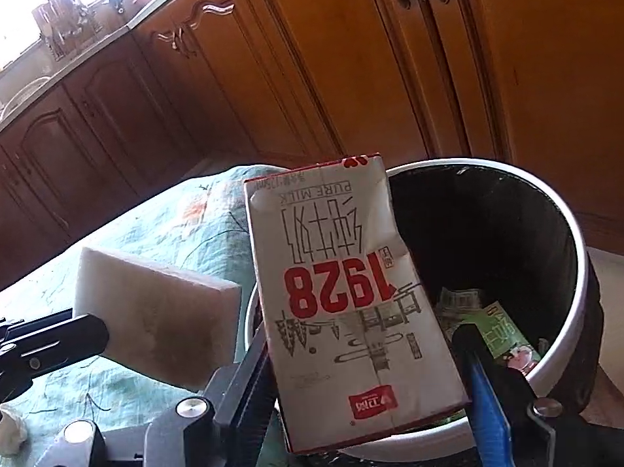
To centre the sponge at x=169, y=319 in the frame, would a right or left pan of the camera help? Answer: left
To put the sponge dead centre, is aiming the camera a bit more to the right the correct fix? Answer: no
